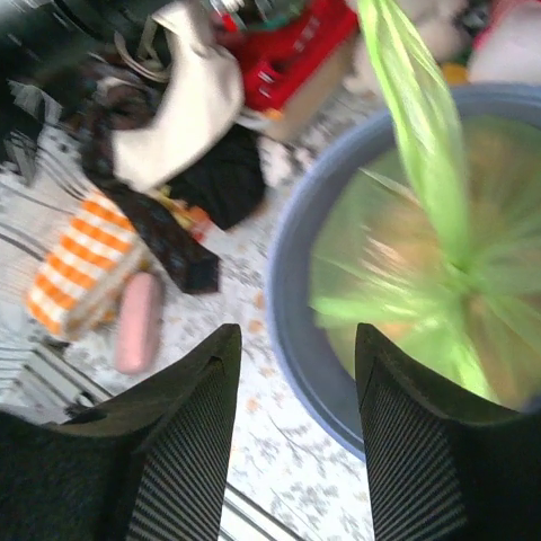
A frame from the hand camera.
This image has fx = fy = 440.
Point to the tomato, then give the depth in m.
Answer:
I can't spot any tomato.
